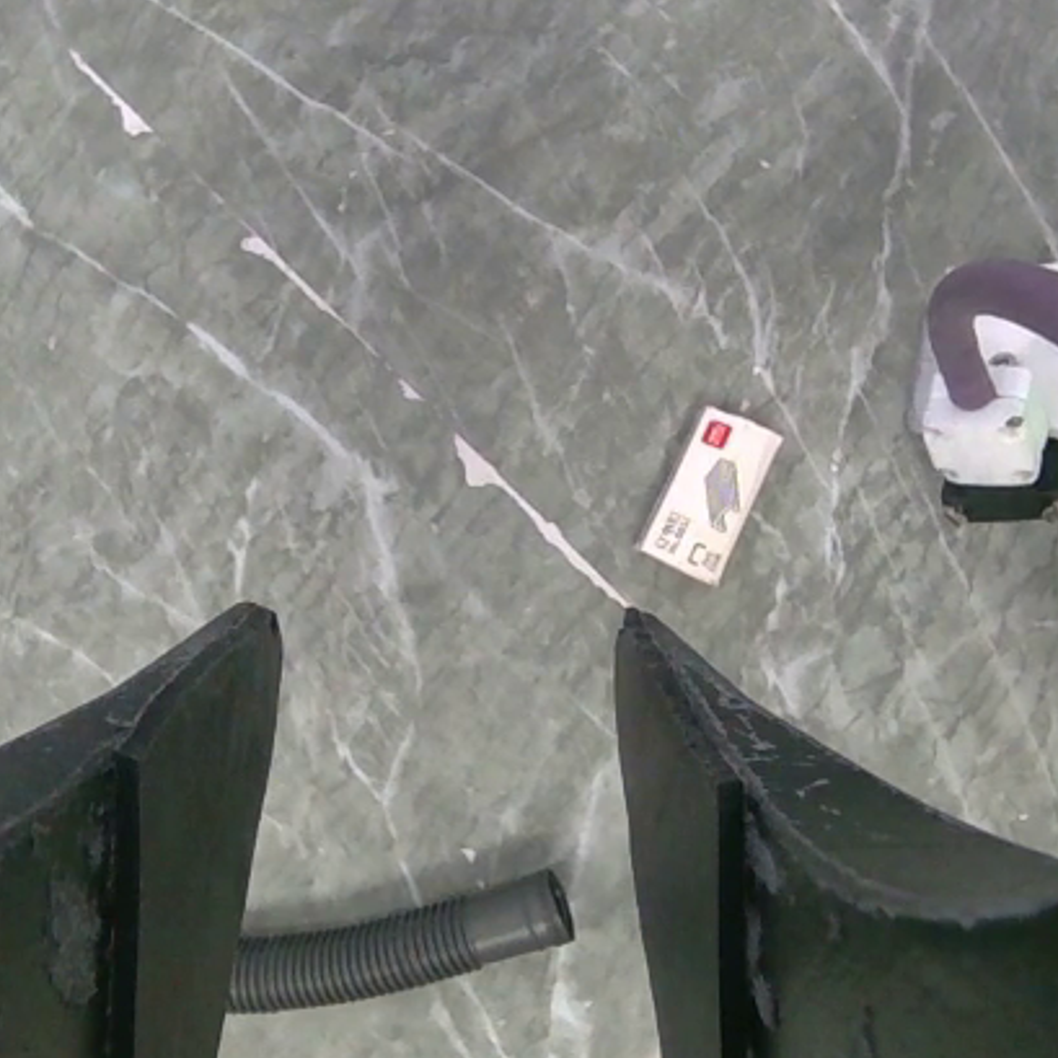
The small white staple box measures three centimetres across.
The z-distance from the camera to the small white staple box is thirty-seven centimetres.
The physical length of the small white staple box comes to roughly five centimetres.
